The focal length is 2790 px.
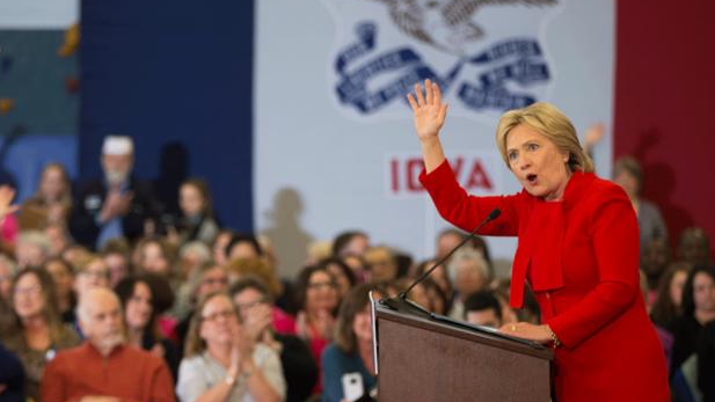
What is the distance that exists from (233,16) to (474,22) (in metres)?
1.89

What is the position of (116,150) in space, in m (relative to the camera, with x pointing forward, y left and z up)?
(20.37, 1.76, 0.37)

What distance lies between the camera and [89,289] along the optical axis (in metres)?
12.4

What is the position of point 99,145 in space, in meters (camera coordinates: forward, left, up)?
(21.71, 2.01, 0.43)

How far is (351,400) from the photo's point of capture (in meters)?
11.5

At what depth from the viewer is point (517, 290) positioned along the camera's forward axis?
6790mm

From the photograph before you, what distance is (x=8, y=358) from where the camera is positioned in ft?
36.9

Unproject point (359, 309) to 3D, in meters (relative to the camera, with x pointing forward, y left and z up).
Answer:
(11.94, -0.01, -0.47)

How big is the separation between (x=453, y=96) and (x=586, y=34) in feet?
3.80

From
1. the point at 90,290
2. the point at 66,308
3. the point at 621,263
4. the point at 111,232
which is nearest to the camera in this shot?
the point at 621,263

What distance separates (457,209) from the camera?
697 cm

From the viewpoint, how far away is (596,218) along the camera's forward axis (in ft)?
21.5

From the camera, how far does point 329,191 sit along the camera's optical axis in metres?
21.7

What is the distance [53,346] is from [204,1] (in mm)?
9460

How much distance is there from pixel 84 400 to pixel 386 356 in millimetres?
4953

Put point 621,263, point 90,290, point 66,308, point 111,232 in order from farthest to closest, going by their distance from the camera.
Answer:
point 111,232
point 66,308
point 90,290
point 621,263

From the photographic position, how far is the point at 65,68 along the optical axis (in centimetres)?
2487

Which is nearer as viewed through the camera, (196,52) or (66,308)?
(66,308)

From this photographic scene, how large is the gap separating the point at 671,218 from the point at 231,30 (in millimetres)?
3725

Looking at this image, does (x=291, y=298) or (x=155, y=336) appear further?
(x=291, y=298)

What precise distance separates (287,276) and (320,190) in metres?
0.73

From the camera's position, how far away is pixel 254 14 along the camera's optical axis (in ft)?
71.3
